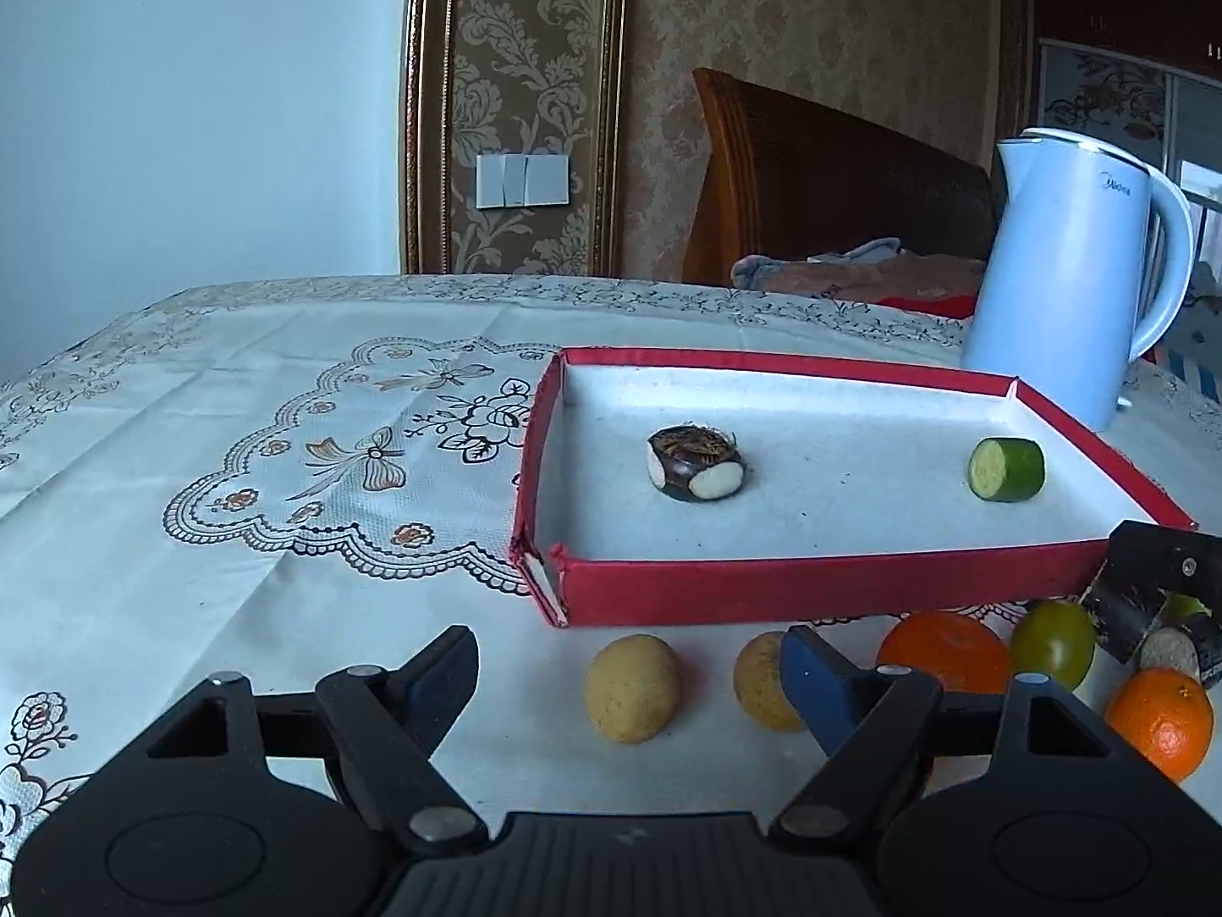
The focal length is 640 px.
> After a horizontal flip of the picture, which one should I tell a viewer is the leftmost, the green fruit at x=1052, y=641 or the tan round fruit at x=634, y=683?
the green fruit
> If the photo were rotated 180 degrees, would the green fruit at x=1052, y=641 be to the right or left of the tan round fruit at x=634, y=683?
left
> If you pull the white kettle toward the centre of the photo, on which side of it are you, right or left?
left
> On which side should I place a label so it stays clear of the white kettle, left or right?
left
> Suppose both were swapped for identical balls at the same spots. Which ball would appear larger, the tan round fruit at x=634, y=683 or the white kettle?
the tan round fruit
